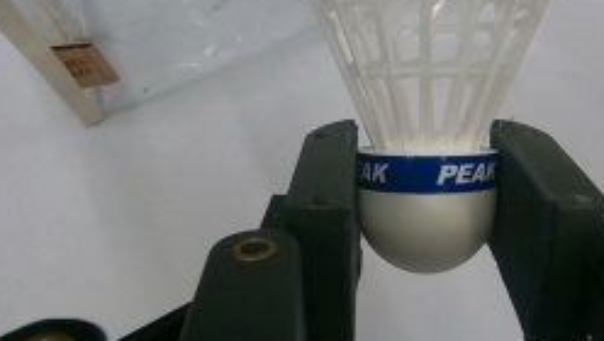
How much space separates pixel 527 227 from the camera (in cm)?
7.8

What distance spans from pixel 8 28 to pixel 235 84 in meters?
0.10

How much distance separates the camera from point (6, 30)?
233mm

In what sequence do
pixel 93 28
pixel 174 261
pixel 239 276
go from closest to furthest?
pixel 239 276 < pixel 174 261 < pixel 93 28

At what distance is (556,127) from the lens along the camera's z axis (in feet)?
0.83

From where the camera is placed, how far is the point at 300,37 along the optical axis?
0.29 metres

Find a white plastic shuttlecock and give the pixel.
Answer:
[429, 69]

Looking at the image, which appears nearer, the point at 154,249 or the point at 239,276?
the point at 239,276

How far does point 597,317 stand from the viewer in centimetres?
7.0

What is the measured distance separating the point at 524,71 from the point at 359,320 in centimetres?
15.2

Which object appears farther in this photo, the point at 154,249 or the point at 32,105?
the point at 32,105

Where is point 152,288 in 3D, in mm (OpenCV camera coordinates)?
(-72, 58, 273)

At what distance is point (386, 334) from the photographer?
24.5 centimetres

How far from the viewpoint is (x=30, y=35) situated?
23.9 cm

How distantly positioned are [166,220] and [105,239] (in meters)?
0.03

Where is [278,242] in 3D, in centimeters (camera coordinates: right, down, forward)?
(-0.3, 1.0, 7.4)

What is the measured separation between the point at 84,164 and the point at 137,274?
6.7 centimetres

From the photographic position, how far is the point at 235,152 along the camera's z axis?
284 millimetres
